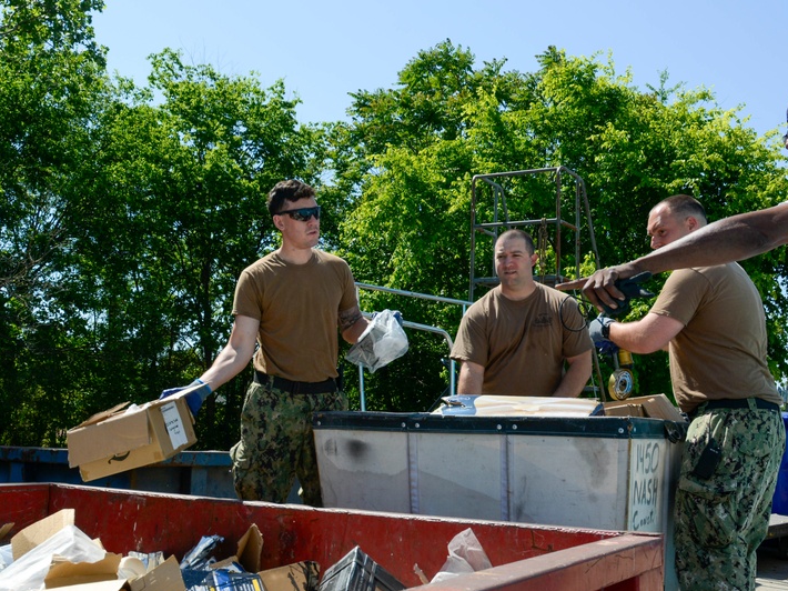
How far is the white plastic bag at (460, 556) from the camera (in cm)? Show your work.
Edges: (429, 582), (491, 565)
Actual size: about 16.5 cm
Size in the image = sqrt((491 - 429)^2 + (582 - 565)^2) = 64 px
Focal length: about 940 px
Distance = focal length * actual size / size in the image = 940 * 16.5 / 64 = 242.3 cm
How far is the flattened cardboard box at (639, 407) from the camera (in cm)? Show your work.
Edges: (603, 406), (681, 412)
Actual size: about 30.8 cm
Size in the image = sqrt((681 - 603)^2 + (412 - 406)^2) = 78 px
Distance = focal length * actual size / size in the image = 940 * 30.8 / 78 = 371.2 cm
